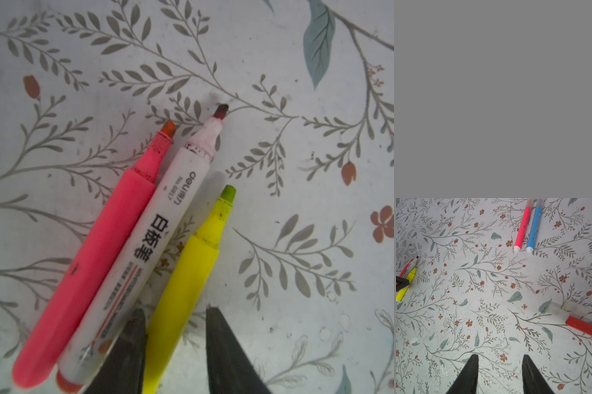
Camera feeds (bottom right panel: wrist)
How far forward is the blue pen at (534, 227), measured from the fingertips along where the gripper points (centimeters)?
The blue pen at (534, 227): 21.6 centimeters.
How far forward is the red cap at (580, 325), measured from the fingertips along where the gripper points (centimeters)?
The red cap at (580, 325): 7.7 centimeters.
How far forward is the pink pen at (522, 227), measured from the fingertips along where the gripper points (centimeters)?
The pink pen at (522, 227): 22.8 centimeters.
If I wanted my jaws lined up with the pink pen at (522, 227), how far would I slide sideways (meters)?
Just about 0.053 meters right.
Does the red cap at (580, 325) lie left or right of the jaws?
Easy: right.
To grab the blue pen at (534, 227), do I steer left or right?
Should be right.
